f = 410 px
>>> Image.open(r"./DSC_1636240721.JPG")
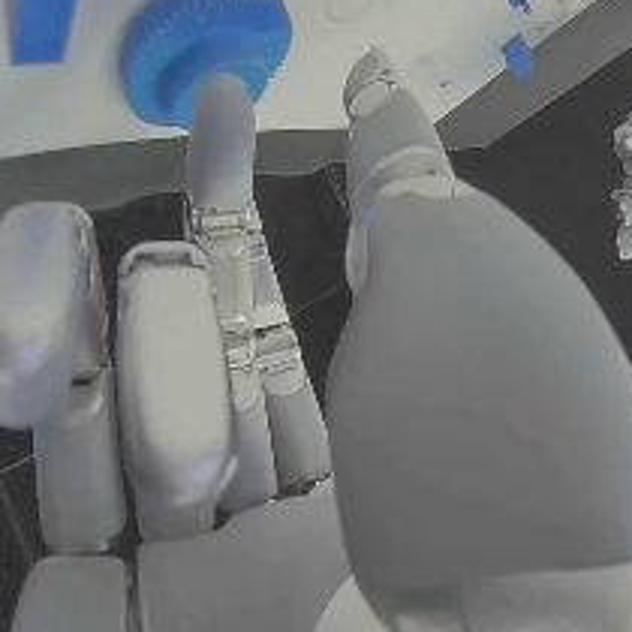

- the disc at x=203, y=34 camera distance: 101 mm
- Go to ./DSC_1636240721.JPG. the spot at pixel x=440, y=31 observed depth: 204 mm
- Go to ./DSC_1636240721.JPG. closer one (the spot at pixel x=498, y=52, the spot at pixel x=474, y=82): The spot at pixel x=498, y=52
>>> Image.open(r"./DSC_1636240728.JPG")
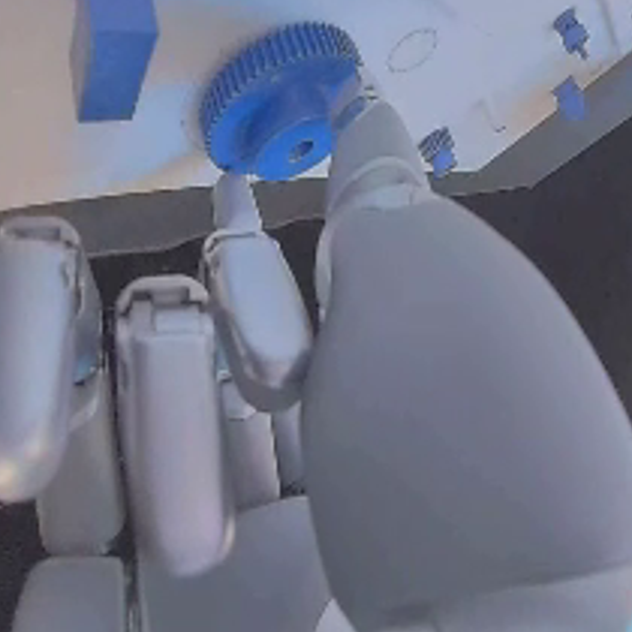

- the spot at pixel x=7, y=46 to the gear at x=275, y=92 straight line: 70 mm
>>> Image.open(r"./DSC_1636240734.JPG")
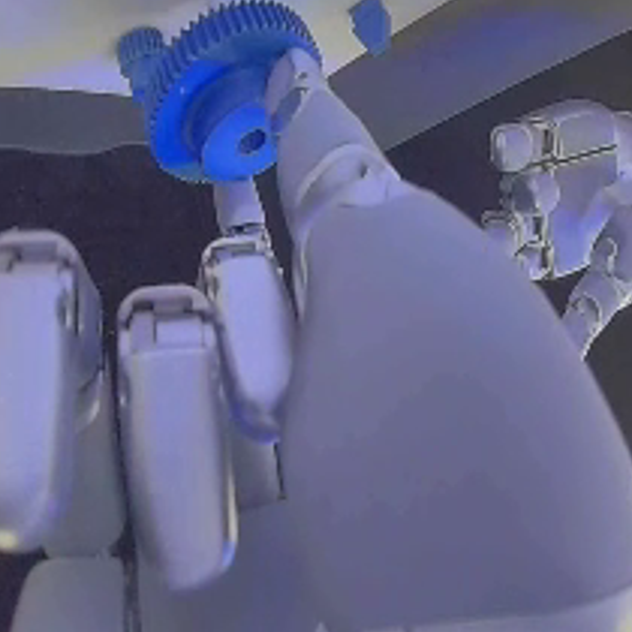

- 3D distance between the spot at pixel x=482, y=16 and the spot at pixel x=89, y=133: 305 mm
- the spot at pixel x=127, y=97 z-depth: 209 mm
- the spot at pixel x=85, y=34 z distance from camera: 139 mm
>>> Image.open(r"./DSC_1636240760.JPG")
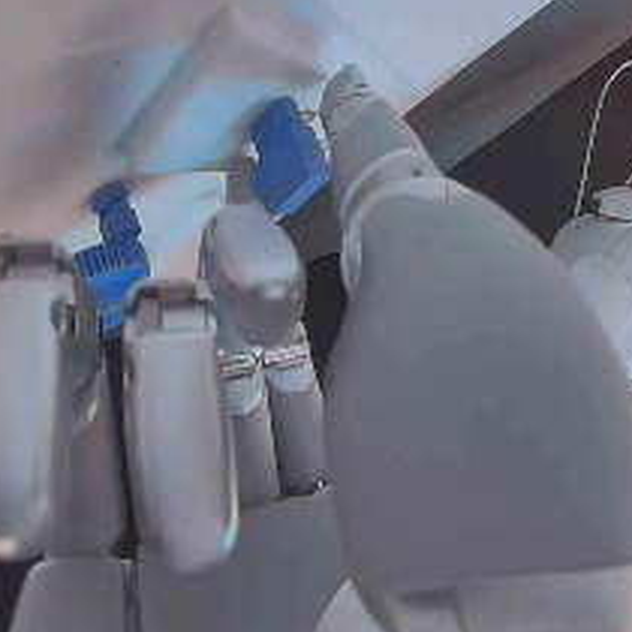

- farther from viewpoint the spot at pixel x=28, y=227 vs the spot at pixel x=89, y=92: The spot at pixel x=28, y=227
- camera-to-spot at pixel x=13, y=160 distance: 83 mm
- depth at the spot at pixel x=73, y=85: 77 mm
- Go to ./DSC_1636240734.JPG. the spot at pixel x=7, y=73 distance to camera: 135 mm
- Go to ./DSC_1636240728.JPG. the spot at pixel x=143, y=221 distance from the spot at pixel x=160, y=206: 12 mm
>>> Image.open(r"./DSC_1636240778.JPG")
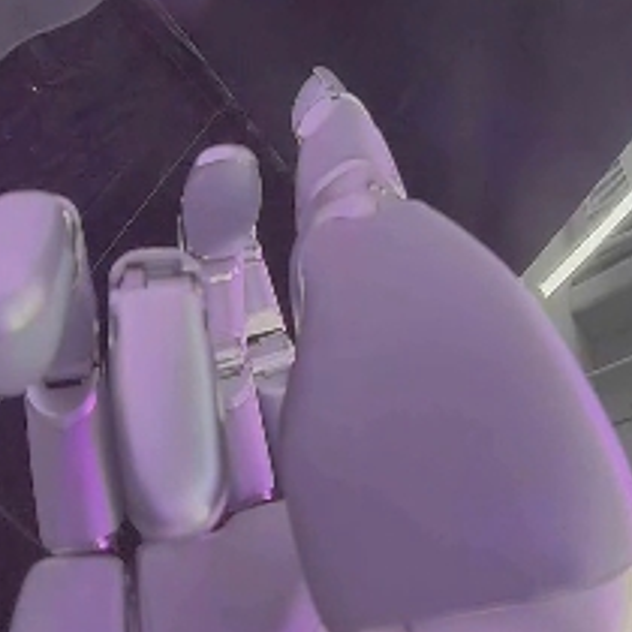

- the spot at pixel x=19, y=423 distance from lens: 609 mm
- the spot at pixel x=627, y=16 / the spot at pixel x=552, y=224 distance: 628 mm
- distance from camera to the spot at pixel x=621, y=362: 2303 mm
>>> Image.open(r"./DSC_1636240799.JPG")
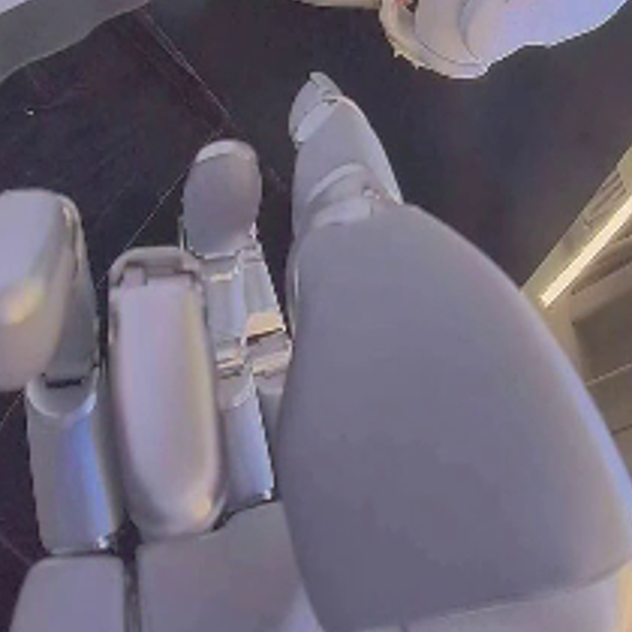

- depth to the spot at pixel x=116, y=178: 713 mm
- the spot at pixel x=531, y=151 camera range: 1114 mm
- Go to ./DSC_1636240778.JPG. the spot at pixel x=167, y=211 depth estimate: 777 mm
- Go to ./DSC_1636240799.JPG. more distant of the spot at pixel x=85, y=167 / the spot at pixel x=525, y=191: The spot at pixel x=525, y=191
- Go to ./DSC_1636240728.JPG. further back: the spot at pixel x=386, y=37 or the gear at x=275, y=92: The spot at pixel x=386, y=37
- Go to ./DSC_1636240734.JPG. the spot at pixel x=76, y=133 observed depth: 219 mm
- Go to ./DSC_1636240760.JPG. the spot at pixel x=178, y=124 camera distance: 108 mm
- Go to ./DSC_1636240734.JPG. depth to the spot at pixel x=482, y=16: 273 mm
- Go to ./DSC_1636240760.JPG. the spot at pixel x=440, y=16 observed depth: 128 mm
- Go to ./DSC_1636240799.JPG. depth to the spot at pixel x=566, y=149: 1105 mm
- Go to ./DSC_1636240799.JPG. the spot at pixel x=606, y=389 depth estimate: 2395 mm
